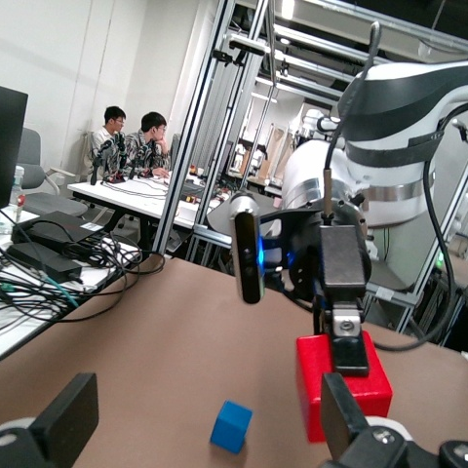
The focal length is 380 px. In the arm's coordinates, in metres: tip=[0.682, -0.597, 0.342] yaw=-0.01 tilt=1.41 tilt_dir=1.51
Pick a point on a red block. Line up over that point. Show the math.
Red block: at (372, 392)
Spot straight below the gripper: below the image
Error right in the image ≈ 0.135 m
Error up in the image ≈ 0.103 m
Image right, in the arm's axes = (cos(yaw), sin(yaw)) = (cos(-0.01), sin(-0.01)) = (1.000, -0.010)
Image up, in the arm's axes = (-sin(yaw), cos(yaw)) = (0.010, 1.000)
Move = error right · image right + error up · image up = 0.135 · (1.000, -0.010) + 0.103 · (0.010, 1.000) = (0.136, 0.102) m
Target = tip + move = (0.682, -0.597) + (0.136, 0.102) = (0.818, -0.495) m
Length of the move = √(0.136² + 0.102²) = 0.170 m
Lined up already (within 0.02 m)? 0.170 ≥ 0.02, so no
